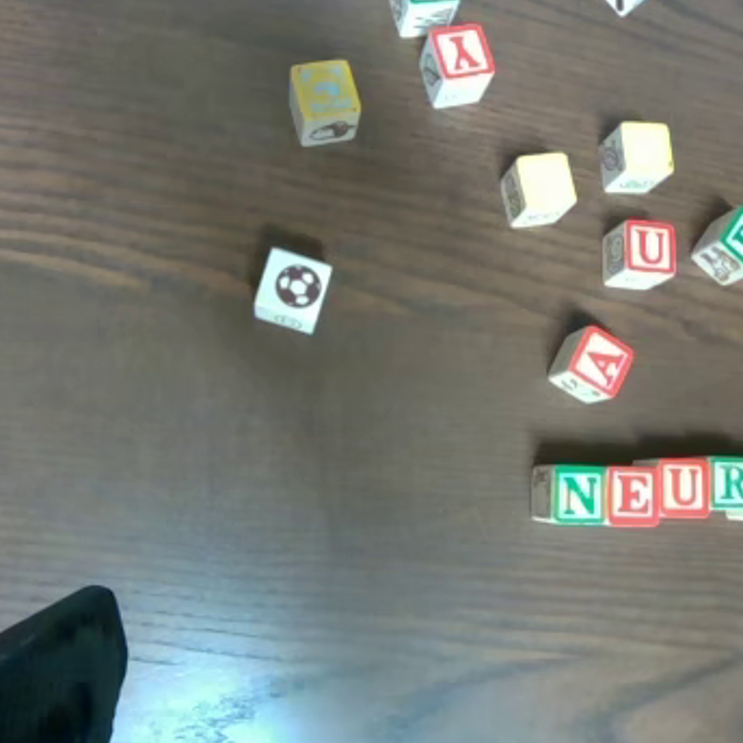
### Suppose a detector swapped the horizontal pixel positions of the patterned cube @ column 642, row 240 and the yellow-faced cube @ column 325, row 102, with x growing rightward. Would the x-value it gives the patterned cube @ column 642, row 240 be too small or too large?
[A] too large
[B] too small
B

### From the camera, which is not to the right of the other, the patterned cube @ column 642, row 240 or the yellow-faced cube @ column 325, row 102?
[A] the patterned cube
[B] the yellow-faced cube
B

